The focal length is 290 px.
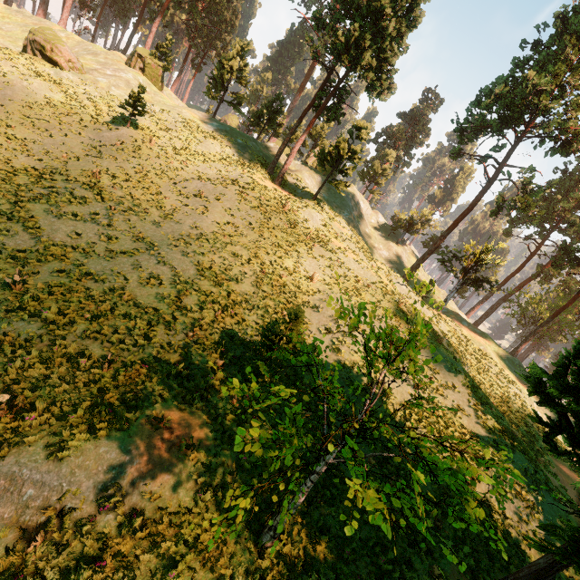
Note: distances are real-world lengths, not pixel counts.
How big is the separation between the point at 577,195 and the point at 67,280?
197ft

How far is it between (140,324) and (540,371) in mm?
13154

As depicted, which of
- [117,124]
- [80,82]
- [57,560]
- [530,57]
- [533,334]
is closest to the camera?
[57,560]

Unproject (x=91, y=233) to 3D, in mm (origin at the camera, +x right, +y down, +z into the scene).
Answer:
(-10472, -2995, 15336)

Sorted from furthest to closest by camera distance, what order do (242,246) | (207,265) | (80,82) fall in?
(80,82)
(242,246)
(207,265)

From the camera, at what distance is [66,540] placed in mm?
6496

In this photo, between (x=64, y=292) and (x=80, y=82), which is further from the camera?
(x=80, y=82)

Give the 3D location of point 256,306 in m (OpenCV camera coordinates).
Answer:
(-1.78, 0.88, 15.15)

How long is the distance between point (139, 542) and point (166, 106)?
127ft

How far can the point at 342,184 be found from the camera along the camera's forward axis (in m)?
28.3

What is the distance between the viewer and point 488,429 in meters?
14.8

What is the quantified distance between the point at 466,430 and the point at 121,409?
1542 cm

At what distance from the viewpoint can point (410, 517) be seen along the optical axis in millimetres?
5891

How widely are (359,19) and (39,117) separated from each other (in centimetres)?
2744

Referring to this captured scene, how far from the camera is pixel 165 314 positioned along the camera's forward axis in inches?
495

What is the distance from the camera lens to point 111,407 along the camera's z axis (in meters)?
8.61

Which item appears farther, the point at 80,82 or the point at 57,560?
the point at 80,82

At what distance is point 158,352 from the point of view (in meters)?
11.1

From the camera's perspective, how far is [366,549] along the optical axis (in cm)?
855

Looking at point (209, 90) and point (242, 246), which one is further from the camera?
point (209, 90)

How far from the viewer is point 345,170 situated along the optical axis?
28562mm

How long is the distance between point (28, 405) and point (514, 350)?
44.6 metres

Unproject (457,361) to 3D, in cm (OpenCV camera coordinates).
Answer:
(1032, 439, 1789)
